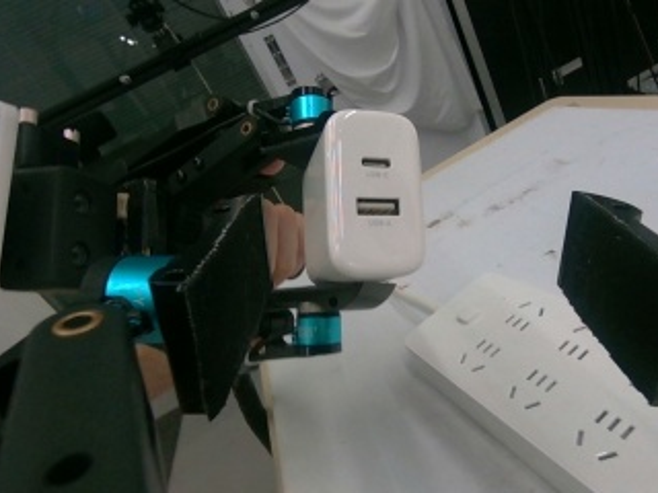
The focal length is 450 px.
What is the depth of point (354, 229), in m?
0.120
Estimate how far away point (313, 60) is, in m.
1.640
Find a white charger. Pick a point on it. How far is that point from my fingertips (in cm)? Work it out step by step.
Where the fingertips would meet: at (415, 271), depth ≈ 11.2 cm
White charger: at (360, 187), depth ≈ 12.2 cm
Ahead = object depth − fingertip depth = 12.2 − 11.2 = 1.0 cm
Right of the fingertips ≈ -1.4 cm
Down from the fingertips ≈ -2.2 cm
Total distance = √(ahead² + right² + down²) = √(1.0² + (-1.4)² + (-2.2)²) = 2.8 cm
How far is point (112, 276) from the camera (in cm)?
8.3
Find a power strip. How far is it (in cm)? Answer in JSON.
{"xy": [508, 354], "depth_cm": 25.6}
